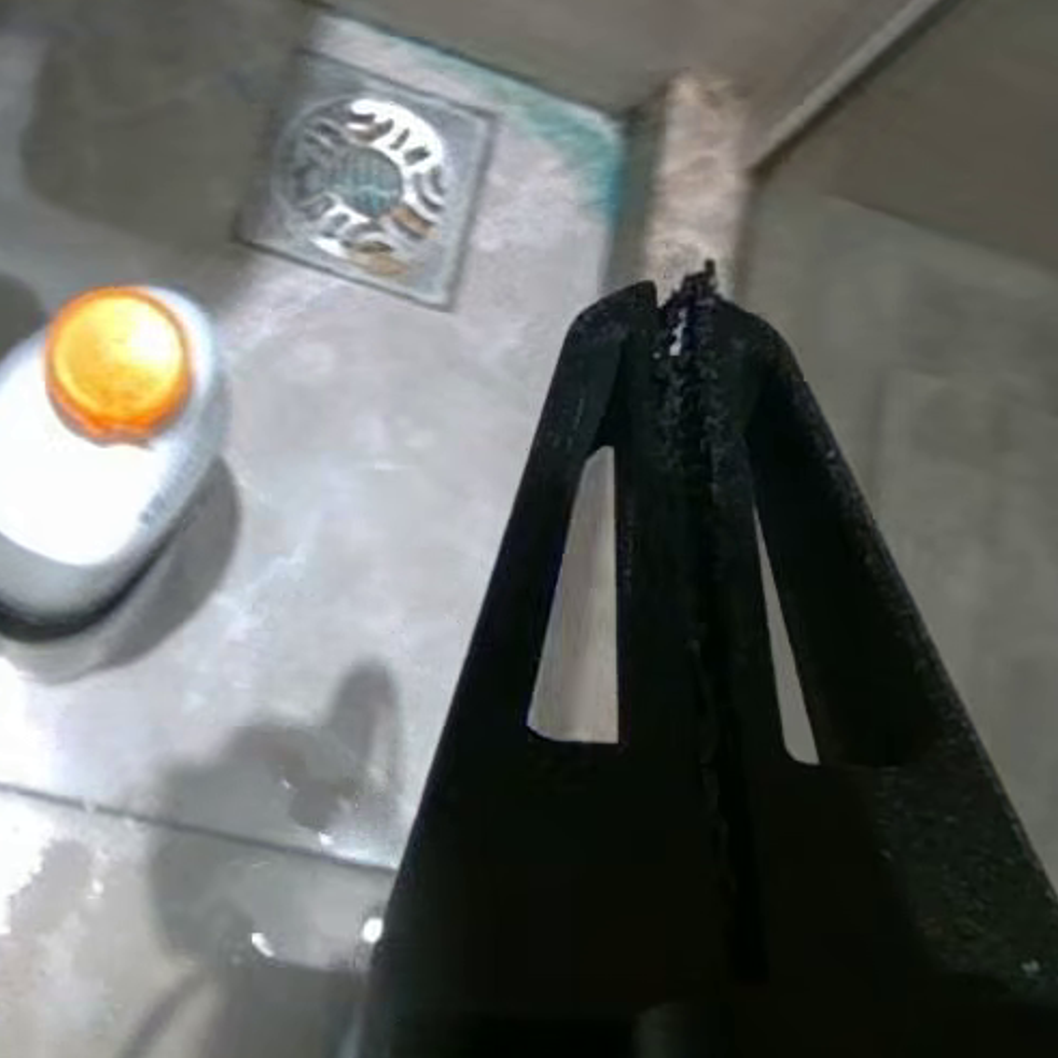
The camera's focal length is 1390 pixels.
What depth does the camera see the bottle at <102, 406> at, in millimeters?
291 millimeters
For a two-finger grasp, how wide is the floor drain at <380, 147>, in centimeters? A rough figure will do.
10 centimeters
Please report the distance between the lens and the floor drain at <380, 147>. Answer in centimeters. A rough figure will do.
65 centimeters
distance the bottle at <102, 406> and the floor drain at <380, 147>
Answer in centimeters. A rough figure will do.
38 centimeters
